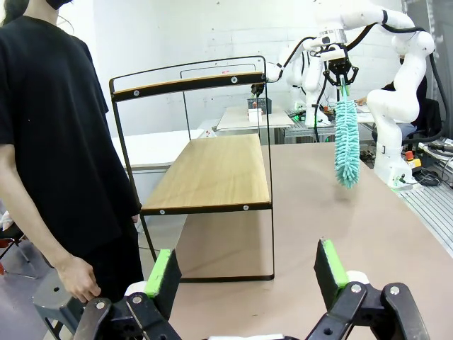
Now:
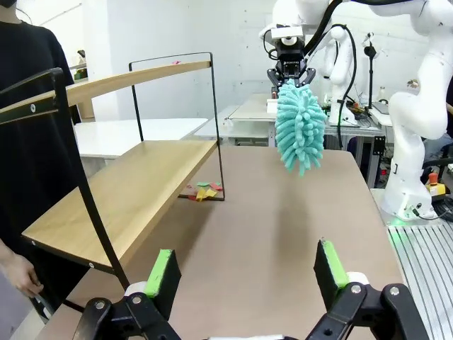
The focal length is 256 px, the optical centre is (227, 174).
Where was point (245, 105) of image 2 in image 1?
[226, 117]
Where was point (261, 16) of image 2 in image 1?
[228, 33]
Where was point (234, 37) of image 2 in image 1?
[203, 55]
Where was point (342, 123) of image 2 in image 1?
[318, 125]
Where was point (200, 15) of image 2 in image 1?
[170, 35]
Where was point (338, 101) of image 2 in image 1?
[313, 106]
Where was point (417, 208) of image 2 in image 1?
[402, 178]
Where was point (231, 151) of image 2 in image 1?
hidden
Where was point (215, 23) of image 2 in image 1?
[184, 42]
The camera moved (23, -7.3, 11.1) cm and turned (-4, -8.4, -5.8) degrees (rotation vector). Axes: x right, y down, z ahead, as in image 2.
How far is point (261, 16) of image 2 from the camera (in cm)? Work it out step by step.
Same point in image 1: (228, 33)
Lens distortion: too large to triangulate
Estimated depth ≈ 287.0 cm
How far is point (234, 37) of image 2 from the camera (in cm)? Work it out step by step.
Same point in image 1: (203, 55)
Lens distortion: too large to triangulate
Estimated depth ≈ 305.5 cm
